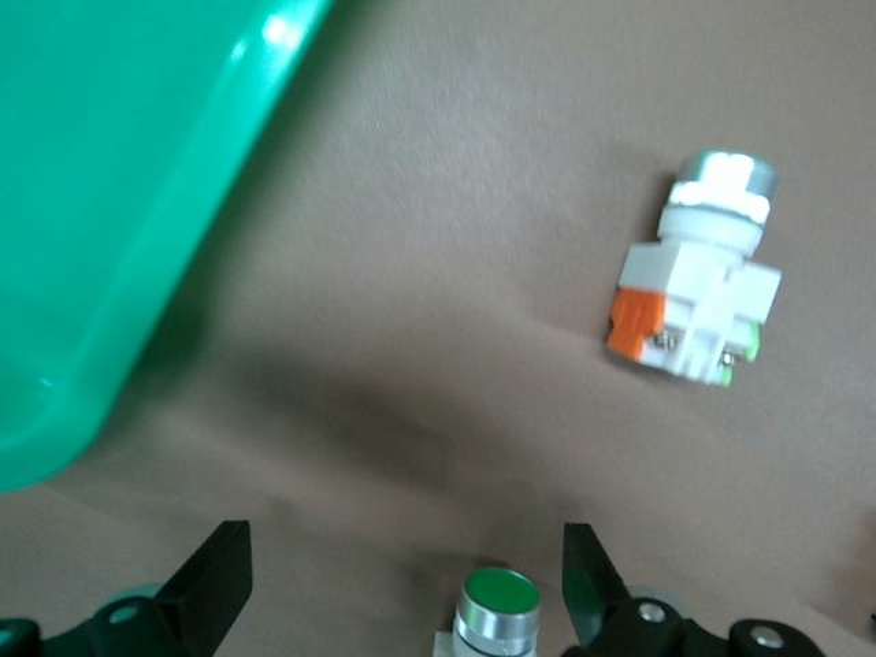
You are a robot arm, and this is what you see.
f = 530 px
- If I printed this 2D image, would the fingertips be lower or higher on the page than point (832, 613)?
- Higher
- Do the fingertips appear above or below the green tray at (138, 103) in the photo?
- Below
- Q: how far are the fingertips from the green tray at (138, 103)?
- Approx. 153 millimeters
